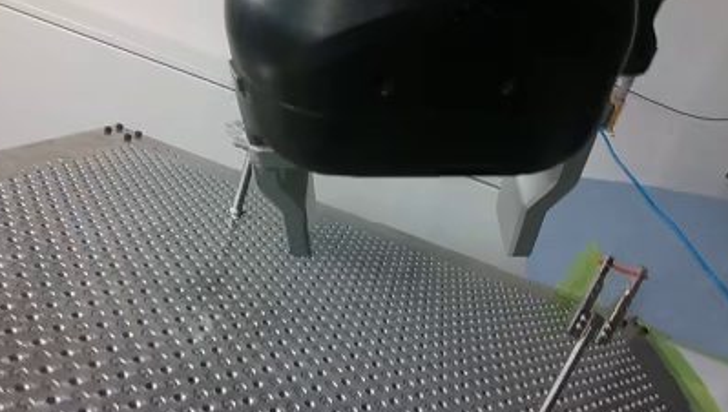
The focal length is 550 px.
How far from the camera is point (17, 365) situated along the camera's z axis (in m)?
0.338

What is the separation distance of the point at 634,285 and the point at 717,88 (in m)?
1.115

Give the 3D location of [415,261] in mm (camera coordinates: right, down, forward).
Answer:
(67, 73, 720)

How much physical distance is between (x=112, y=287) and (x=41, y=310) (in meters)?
0.062

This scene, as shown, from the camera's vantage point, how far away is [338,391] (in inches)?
16.44

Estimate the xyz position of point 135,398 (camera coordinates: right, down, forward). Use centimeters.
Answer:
(-14.3, 12.0, 34.5)

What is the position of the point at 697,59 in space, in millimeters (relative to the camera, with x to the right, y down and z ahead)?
(742, -326, 1245)

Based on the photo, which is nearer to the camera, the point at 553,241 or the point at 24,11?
the point at 553,241

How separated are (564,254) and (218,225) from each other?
2.309 ft

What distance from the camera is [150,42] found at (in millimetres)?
1283

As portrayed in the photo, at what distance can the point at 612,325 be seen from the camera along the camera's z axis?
39.4 centimetres

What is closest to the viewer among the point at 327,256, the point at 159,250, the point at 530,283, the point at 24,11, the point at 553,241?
the point at 159,250

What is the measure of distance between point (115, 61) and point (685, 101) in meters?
1.294

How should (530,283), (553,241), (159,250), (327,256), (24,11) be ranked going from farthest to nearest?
(24,11) > (553,241) > (530,283) > (327,256) > (159,250)

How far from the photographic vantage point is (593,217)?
1.106 m

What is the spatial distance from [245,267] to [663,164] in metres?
1.158

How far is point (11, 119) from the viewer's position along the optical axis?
1.331 metres

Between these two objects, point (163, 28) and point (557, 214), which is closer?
point (557, 214)

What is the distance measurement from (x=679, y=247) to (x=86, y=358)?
3.396 feet

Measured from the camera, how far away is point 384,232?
77.7cm

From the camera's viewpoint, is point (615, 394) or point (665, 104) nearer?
point (615, 394)

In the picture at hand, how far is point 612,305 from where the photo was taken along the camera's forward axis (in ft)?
3.044

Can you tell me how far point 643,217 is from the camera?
1109 mm
